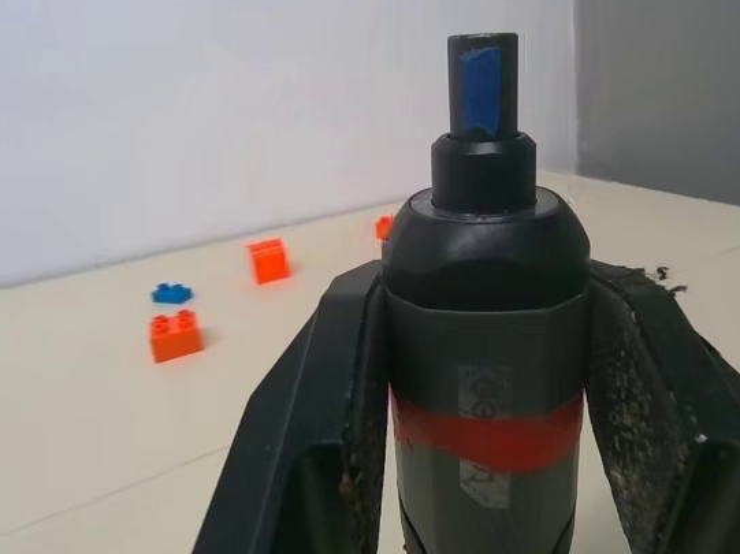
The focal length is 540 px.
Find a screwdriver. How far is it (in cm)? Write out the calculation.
Pixel: (484, 348)
Edge pixels: (385, 294), (588, 294)
Apparent size = 588 - 385 = 203 px
Actual size: about 3.1 cm
Distance = focal length * actual size / apparent size = 540 * 3.1 / 203 = 8.2 cm
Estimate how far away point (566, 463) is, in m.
0.090
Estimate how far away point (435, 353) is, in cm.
7.9
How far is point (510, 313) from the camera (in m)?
0.076
